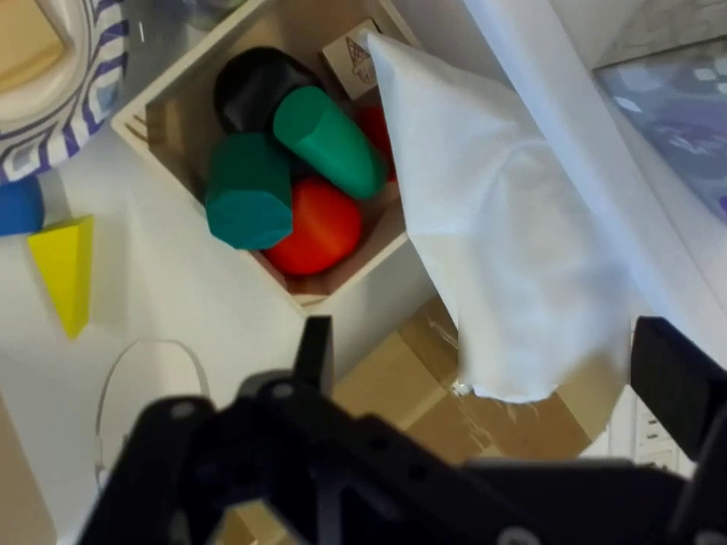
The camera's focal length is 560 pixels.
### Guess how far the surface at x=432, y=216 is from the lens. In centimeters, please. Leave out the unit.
24.6

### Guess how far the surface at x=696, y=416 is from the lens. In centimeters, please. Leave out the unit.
12.7

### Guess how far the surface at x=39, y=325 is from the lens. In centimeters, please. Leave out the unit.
32.0

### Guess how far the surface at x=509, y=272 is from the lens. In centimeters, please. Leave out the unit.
25.3

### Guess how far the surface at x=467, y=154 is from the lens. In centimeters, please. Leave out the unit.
24.0

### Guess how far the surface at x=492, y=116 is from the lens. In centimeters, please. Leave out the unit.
23.6

